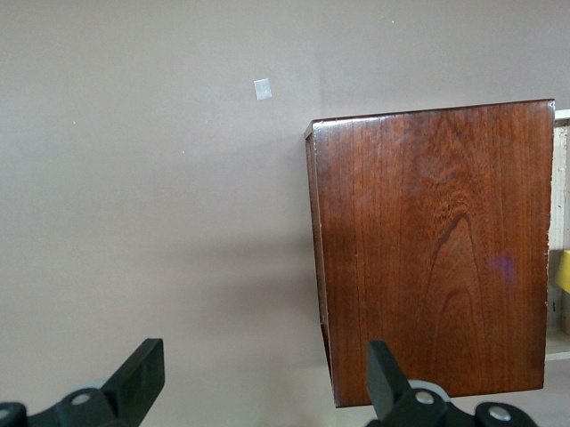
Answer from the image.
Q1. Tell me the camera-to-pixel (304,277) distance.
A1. 0.607m.

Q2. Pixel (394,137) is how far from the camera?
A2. 0.364m.

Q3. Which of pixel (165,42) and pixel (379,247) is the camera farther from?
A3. Pixel (165,42).

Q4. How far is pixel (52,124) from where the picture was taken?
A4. 0.558m.

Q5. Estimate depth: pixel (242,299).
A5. 0.613m.

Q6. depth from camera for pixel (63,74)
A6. 0.545m.

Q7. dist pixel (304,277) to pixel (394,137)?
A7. 0.320m.

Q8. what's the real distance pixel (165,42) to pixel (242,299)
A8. 0.442m.

